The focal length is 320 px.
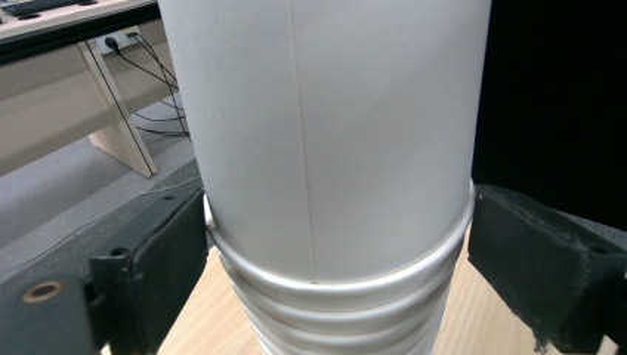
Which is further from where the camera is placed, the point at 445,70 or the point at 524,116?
the point at 524,116

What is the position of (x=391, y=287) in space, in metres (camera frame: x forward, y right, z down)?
(0.071, 0.017, 0.024)

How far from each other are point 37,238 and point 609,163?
185.6 centimetres

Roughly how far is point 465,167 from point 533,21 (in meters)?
0.49

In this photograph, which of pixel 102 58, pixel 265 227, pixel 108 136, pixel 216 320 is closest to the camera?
pixel 265 227

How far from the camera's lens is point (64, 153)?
1836 mm

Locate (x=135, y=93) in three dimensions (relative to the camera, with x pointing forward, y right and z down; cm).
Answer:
(141.3, -79.0, -37.1)

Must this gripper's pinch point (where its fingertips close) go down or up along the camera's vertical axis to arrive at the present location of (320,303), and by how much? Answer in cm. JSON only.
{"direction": "down", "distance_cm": 2.2}

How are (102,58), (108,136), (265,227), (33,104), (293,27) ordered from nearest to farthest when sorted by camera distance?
(293,27)
(265,227)
(33,104)
(102,58)
(108,136)

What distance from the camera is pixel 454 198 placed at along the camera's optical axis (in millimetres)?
73

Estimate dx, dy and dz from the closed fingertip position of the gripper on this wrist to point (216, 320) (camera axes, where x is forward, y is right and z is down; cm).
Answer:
(23.4, -11.5, 14.7)

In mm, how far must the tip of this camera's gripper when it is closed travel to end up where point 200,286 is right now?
323

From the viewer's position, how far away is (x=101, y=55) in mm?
1241

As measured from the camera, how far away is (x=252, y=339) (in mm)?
330

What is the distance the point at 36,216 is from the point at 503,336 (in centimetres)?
185.4

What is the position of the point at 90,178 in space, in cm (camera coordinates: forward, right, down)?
(164.0, -114.7, 0.3)

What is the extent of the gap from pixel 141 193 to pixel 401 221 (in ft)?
5.56

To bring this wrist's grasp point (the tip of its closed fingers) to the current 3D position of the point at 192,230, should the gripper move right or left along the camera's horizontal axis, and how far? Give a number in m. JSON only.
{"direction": "left", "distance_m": 0.041}

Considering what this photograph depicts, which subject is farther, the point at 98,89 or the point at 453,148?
the point at 98,89

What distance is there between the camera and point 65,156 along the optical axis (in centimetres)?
181.0

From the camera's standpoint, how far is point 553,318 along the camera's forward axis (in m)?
0.07

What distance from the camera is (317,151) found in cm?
5.6

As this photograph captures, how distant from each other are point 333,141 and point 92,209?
5.739 feet

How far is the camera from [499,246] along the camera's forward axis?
0.272ft

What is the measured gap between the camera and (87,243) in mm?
1319

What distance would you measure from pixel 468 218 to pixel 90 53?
4.973ft

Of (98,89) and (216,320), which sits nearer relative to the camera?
(216,320)
